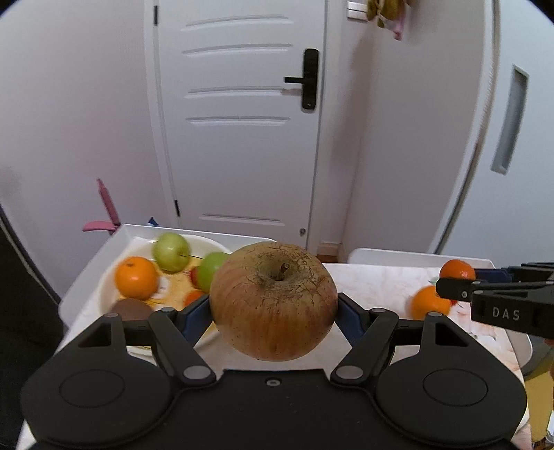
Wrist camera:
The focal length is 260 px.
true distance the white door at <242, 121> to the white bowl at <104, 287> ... 40.2 inches.
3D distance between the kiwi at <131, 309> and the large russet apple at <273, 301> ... 8.9 inches.
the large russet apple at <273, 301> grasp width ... 2.6 inches.
